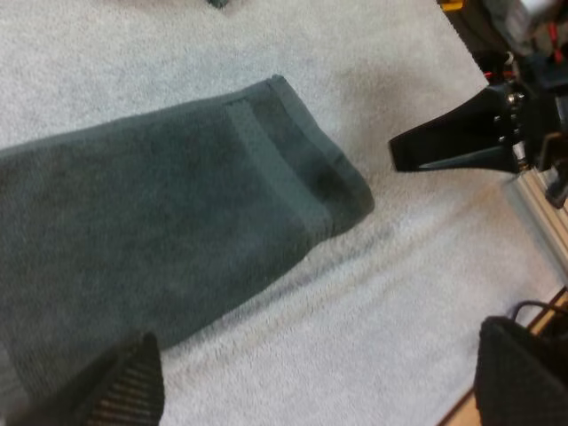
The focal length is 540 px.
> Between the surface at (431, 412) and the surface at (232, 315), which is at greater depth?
surface at (431, 412)
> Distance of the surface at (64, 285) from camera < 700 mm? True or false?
true
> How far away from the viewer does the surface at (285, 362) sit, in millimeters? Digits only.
379
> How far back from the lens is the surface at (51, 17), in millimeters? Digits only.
384
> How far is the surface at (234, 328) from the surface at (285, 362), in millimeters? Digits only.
44
